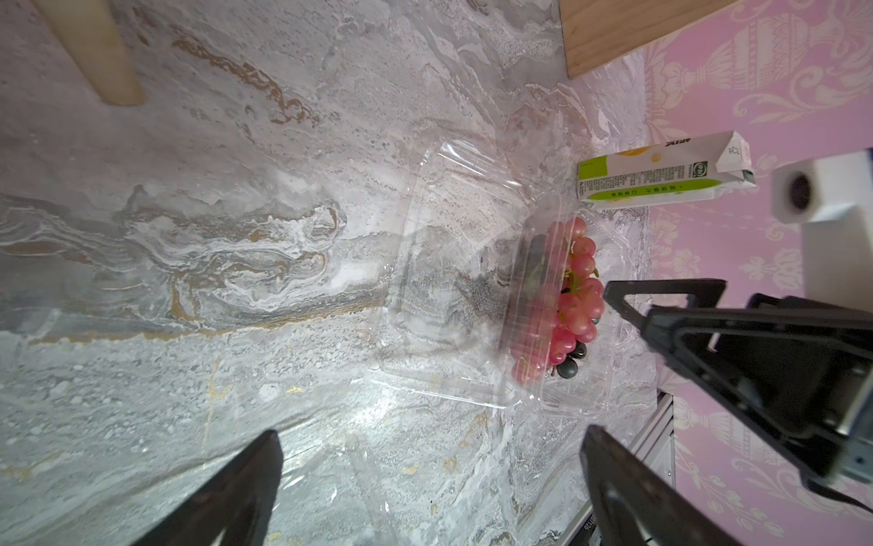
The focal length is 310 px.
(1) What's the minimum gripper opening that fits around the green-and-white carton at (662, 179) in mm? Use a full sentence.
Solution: The green-and-white carton at (662, 179) is approximately 54 millimetres in width.
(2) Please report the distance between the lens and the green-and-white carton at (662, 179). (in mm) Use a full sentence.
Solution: Measured from the camera, the green-and-white carton at (662, 179) is 293 millimetres away.
